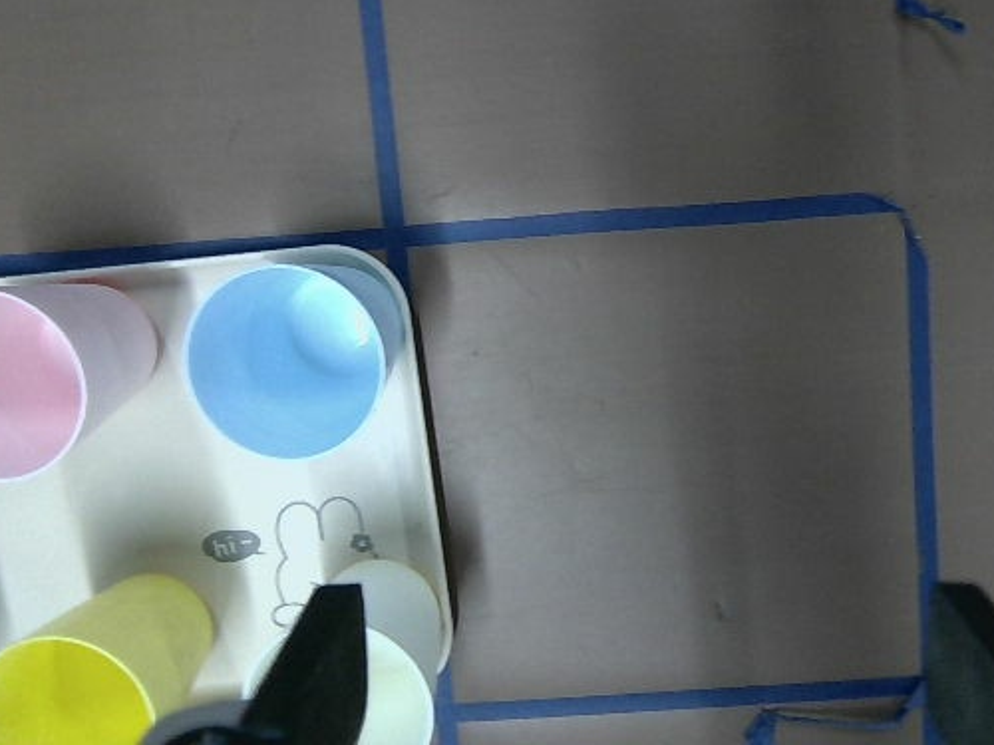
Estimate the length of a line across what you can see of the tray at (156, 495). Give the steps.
Real span ≈ 21.3 cm
Edge pixels: (163, 263), (207, 700)
Span in the image = √((207 − 163)² + (700 − 263)²) = 439 px
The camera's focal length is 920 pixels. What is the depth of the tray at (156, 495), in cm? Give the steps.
Depth = focal length × real span / span in the image = 920 × 21.3 / 439 = 44.6 cm
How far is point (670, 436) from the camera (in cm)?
42.9
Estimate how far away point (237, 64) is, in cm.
40.5
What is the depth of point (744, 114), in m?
0.409
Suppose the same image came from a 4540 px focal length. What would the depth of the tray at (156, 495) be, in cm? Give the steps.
Depth = focal length × real span / span in the image = 4540 × 21.3 / 439 = 220.3 cm
